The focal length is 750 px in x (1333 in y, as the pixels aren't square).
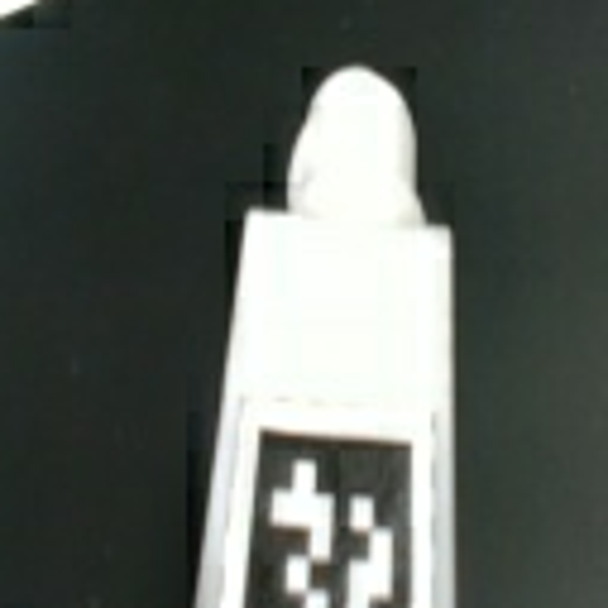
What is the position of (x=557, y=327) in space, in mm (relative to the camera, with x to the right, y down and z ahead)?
(48, 3, 138)

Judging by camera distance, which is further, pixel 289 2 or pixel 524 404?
pixel 289 2

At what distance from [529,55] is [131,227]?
0.088 meters

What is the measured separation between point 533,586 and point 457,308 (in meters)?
0.034

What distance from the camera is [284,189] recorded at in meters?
0.155

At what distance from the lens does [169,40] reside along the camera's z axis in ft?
0.570

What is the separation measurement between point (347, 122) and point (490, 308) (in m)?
0.038

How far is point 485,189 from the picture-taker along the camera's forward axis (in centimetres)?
15.2

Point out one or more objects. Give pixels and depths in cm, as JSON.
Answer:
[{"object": "black-and-white tag", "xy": [337, 481], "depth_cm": 9.4}]

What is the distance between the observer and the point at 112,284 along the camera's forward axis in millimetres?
148

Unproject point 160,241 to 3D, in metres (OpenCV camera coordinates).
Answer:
(-0.028, -0.007, 0.151)

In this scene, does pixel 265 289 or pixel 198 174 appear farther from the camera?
pixel 198 174

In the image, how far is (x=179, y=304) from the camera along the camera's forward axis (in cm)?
14.5

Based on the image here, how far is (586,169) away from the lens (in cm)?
15.2

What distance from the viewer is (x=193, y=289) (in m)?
0.147

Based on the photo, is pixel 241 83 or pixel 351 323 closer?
pixel 351 323

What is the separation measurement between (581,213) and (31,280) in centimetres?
10.7

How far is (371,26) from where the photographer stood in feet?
0.566
